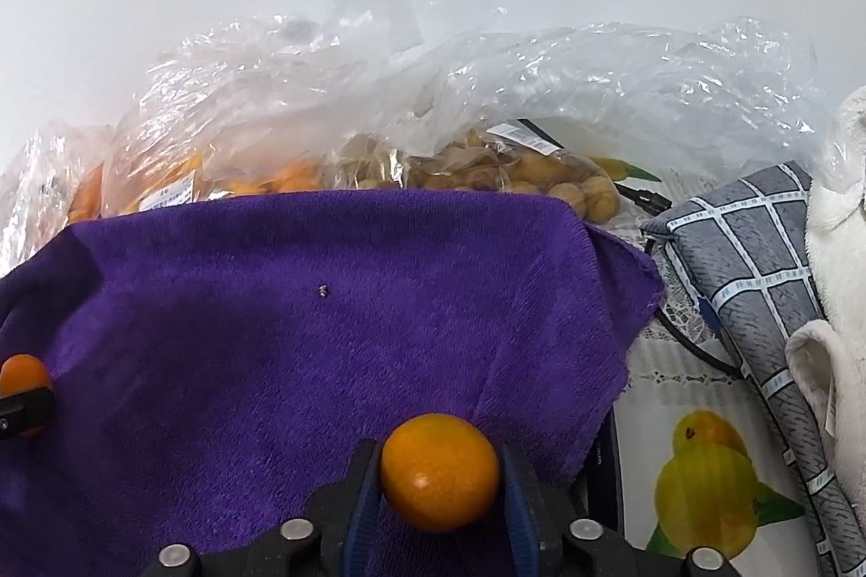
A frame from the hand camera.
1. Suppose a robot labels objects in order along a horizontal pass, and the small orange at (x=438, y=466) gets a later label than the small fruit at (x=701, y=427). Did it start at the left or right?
right
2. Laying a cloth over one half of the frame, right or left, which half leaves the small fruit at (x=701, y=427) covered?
right
